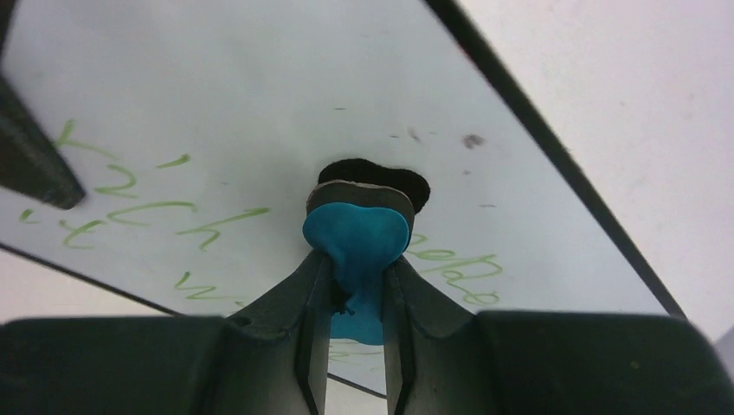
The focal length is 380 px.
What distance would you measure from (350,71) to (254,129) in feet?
0.115

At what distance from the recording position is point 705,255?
0.381m

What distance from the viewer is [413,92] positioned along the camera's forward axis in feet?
0.321

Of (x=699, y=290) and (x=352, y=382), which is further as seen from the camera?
(x=699, y=290)

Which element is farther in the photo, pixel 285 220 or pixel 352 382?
pixel 352 382

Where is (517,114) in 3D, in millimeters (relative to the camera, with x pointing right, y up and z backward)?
(41, 25, -101)

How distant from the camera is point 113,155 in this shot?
0.123 meters

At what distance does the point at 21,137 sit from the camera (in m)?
0.114

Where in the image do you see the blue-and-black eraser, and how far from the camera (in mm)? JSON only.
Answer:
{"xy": [355, 232], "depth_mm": 119}

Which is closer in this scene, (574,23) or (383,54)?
(383,54)

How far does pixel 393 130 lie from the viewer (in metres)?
0.107

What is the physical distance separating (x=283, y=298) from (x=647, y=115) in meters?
0.372

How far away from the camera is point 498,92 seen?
0.097 meters

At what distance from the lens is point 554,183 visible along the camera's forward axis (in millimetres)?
119

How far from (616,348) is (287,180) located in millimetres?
107

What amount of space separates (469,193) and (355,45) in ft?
0.200

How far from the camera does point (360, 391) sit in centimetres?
29.6

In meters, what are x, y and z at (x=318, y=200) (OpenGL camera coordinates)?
(-0.015, 0.002, -0.120)
